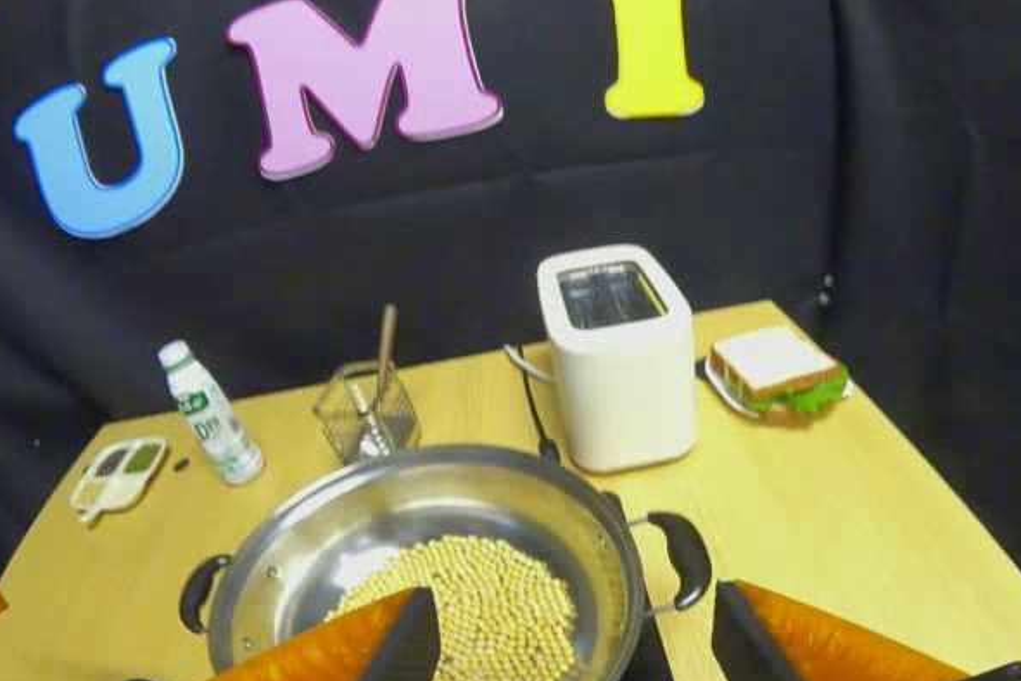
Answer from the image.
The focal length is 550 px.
In a left-right flipped copy of this picture, which side would the white two-slot toaster @ (617,356) be on relative to the white plastic drink bottle @ (211,415), right or left? left
Starting above the white plastic drink bottle @ (211,415), does the gripper need to move left in the image to reach the white two-slot toaster @ (617,356)? no
